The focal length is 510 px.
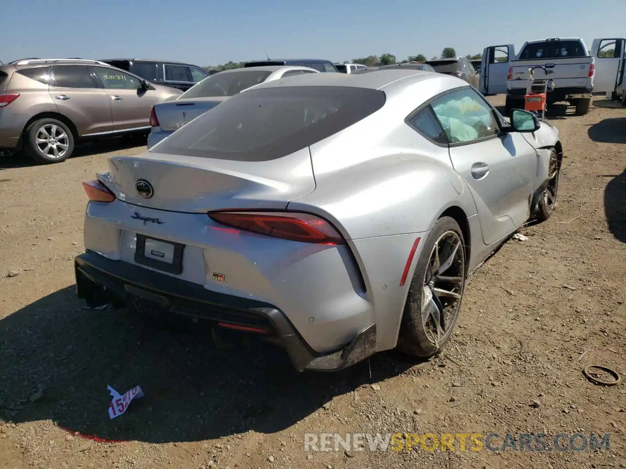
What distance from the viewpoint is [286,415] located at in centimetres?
254

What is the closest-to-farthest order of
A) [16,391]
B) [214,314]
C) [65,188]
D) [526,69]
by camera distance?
[214,314], [16,391], [65,188], [526,69]

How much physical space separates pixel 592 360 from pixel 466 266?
88cm

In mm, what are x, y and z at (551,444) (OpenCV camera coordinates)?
(1075, 950, 2291)

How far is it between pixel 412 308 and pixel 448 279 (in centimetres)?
53

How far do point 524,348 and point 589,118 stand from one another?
38.3 ft

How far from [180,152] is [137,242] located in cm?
59

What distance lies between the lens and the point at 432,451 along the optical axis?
7.51 ft

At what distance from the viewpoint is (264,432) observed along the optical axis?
2430 millimetres

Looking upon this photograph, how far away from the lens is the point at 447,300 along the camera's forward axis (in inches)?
123

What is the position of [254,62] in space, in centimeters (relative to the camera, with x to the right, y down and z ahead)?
(-136, -399, 1176)

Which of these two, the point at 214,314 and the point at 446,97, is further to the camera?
the point at 446,97

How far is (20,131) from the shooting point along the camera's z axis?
8.34 metres

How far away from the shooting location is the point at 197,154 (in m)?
2.74

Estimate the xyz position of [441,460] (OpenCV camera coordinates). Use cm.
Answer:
(57, 100, 224)

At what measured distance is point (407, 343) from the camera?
270cm

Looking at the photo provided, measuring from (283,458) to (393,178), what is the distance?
1.43 m

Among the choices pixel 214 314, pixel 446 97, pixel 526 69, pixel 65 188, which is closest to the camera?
pixel 214 314

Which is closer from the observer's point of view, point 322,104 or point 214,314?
point 214,314

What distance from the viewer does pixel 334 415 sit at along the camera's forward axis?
254 centimetres

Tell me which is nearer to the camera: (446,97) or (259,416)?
(259,416)

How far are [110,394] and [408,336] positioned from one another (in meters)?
1.61

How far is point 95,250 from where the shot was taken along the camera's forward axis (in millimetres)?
2795
